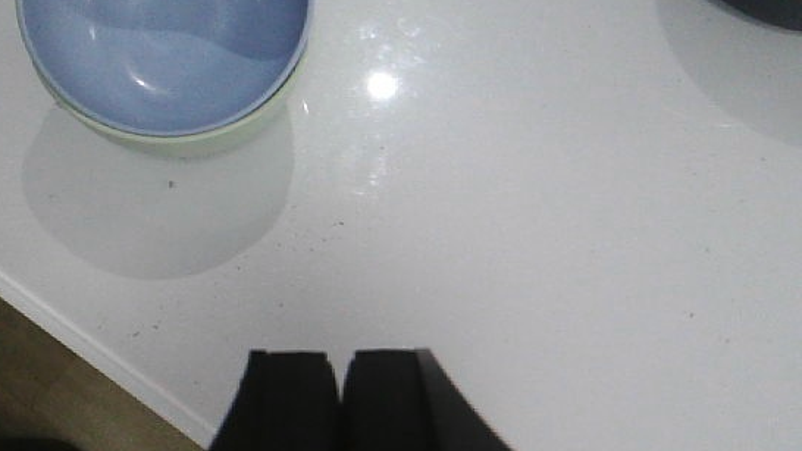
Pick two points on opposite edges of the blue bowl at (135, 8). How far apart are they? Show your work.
Actual size ≈ 13.3 cm
Edges: (18, 8), (310, 8)
Size in pixels = 310 - 18 = 292 px
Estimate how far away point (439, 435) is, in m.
0.092
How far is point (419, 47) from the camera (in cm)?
42.0
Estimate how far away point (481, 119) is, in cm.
40.4
